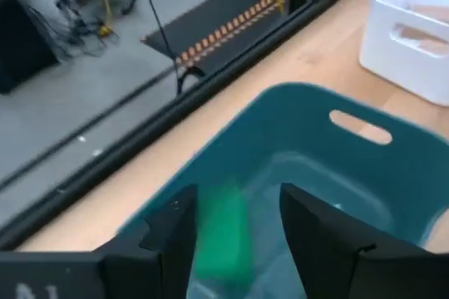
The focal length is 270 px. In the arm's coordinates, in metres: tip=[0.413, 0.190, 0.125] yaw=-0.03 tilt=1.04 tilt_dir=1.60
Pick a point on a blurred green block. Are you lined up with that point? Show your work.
Blurred green block: pixel (219, 232)
Where the gripper would land if it went straight down: (241, 271)
Gap right in the image ≈ -0.014 m
Gap up in the image ≈ 0.030 m
Image right, in the arm's axes = (cos(yaw), sin(yaw)) = (cos(-0.03), sin(-0.03)) = (1.000, -0.030)
Image up, in the arm's axes = (-sin(yaw), cos(yaw)) = (0.030, 1.000)
Move = gap right × image right + gap up × image up = -0.014 × (1.000, -0.030) + 0.030 × (0.030, 1.000) = (-0.013, 0.030) m
New position = tip + move = (0.413, 0.190) + (-0.013, 0.030) = (0.400, 0.220) m
Length of the move = √((-0.013)² + 0.030²) = 0.033 m
Lined up (within 0.02 m)? 0.033 ≥ 0.02, so no
